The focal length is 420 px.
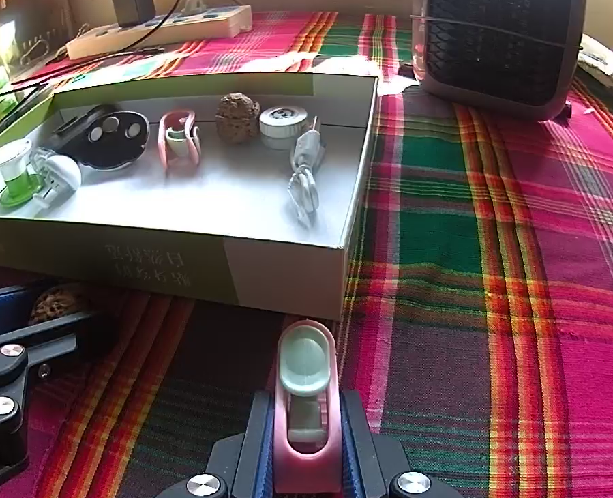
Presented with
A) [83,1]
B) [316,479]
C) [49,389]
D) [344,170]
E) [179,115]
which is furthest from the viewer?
[83,1]

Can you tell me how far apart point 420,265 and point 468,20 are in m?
0.181

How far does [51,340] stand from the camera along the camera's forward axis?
115mm

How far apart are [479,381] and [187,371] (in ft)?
0.332

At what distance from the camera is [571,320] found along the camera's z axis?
144 mm

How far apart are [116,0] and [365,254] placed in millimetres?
501

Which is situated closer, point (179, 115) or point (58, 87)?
point (179, 115)

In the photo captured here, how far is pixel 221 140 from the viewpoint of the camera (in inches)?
9.64

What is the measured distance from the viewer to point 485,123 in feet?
0.848

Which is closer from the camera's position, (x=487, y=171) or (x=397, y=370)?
(x=397, y=370)

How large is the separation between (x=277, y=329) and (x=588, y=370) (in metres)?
0.120

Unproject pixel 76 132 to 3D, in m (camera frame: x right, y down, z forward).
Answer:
(-0.149, -0.080, 0.238)

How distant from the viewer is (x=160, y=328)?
151 millimetres

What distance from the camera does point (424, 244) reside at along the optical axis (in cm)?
17.6

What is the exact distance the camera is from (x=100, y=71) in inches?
15.74

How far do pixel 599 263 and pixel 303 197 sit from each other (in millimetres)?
145

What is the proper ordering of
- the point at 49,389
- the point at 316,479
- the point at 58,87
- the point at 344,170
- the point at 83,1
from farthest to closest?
the point at 83,1, the point at 58,87, the point at 344,170, the point at 49,389, the point at 316,479

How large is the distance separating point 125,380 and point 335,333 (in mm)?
78

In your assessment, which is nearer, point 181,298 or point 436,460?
point 436,460

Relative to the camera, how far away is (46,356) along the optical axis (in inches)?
4.26

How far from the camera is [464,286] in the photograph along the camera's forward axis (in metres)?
0.160

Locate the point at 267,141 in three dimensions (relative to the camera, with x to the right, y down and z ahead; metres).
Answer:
(-0.021, -0.060, 0.226)

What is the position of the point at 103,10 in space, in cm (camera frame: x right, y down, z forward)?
(-33.9, -42.0, 57.6)
